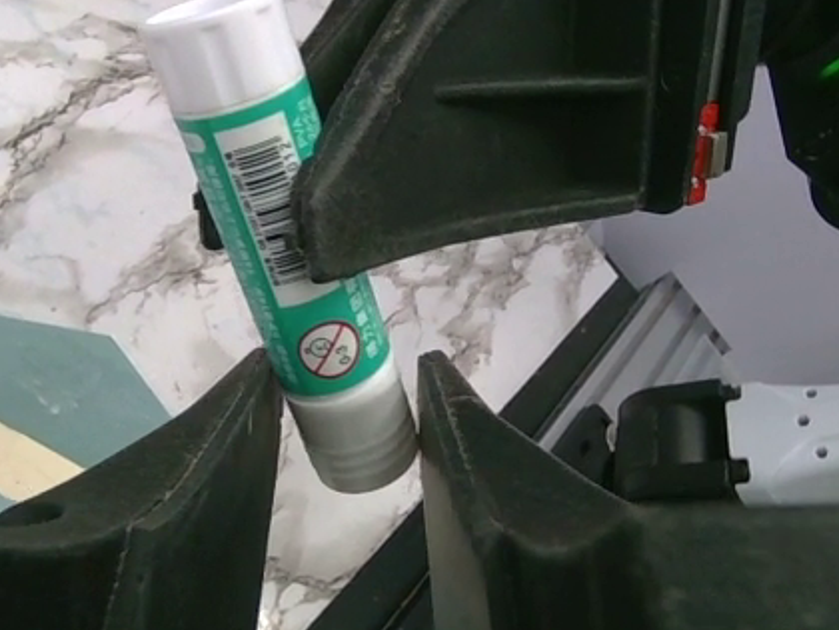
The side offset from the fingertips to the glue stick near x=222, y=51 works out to 13 mm to the left.
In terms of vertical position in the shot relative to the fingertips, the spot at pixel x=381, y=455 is further down.
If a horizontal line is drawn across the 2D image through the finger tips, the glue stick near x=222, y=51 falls above it.
